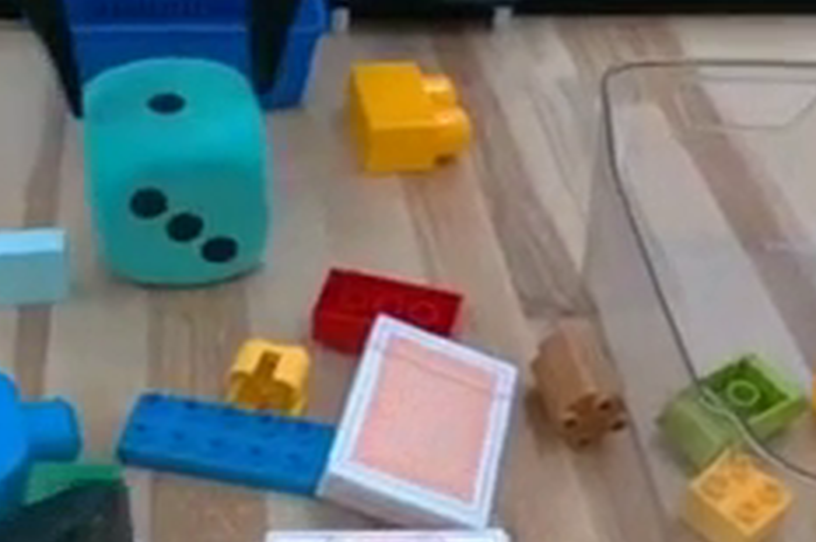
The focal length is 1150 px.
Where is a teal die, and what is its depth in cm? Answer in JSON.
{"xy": [173, 110], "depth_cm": 52.4}
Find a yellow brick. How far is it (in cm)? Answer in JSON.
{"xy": [733, 501], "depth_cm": 41.9}
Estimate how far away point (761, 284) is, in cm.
59.4
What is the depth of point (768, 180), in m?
0.66
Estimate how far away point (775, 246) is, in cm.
61.7
